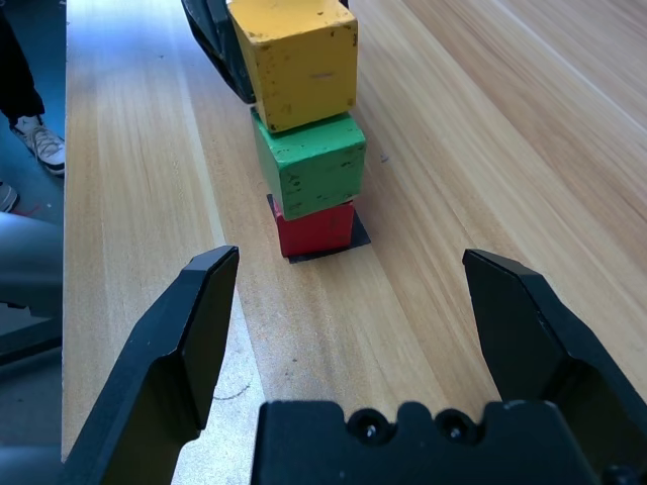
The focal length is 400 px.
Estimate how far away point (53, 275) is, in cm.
41.1
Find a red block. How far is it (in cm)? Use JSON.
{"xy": [325, 229], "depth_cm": 21.5}
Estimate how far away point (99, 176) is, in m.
0.268
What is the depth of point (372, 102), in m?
0.304
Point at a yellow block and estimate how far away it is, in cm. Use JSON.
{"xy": [297, 42], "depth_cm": 14.2}
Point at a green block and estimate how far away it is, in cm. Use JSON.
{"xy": [310, 162], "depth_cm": 16.5}
